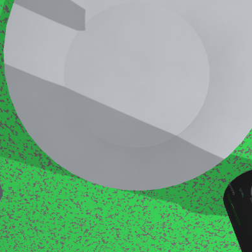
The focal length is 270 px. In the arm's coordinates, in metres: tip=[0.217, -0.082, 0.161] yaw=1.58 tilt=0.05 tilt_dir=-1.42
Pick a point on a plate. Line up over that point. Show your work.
Plate: pixel (138, 77)
Going straight down, the gripper lands at: (134, 76)
Error right in the image ~ 0.004 m
Error up in the image ~ -0.001 m
Image right, in the arm's axes = (cos(yaw), sin(yaw)) = (cos(1.58), sin(1.58)) = (-0.009, 1.000)
Image up, in the arm's axes = (-sin(yaw), cos(yaw)) = (-1.000, -0.009)
Move = error right * image right + error up * image up = 0.004 * (-0.009, 1.000) + (-0.001) * (-1.000, -0.009) = (0.001, 0.004) m
Goal = tip + move = (0.217, -0.082) + (0.001, 0.004) = (0.218, -0.078) m
Length of the move = sqrt(0.001**2 + 0.004**2) = 0.004 m
Lined up already (within 0.02 m)? 0.004 < 0.02, so yes
